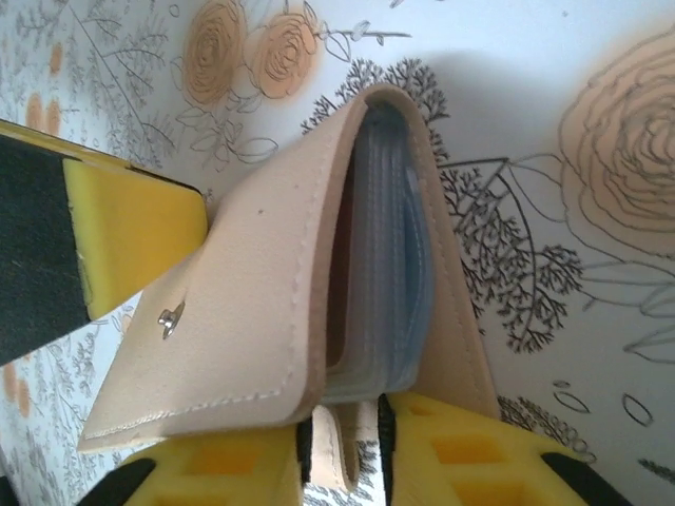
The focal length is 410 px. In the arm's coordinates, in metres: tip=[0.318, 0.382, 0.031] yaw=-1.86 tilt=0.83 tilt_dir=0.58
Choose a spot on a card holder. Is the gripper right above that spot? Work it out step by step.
Card holder: at (174, 374)
Going straight down, the gripper lands at: (372, 398)
Offset right in the image ≈ -0.019 m
Offset up in the image ≈ 0.011 m
Image right, in the arm's axes = (cos(yaw), sin(yaw)) = (cos(-1.86), sin(-1.86)) = (-0.285, -0.958)
Image up, in the arm's axes = (-sin(yaw), cos(yaw)) = (0.958, -0.285)
Move = offset right * image right + offset up * image up = -0.019 * (-0.285, -0.958) + 0.011 * (0.958, -0.285) = (0.016, 0.015) m
Target = tip + move = (0.318, 0.382) + (0.016, 0.015) = (0.334, 0.397) m
Distance to move = sqrt(0.016^2 + 0.015^2) = 0.022 m
Lined up (within 0.02 m)? 0.022 >= 0.02, so no
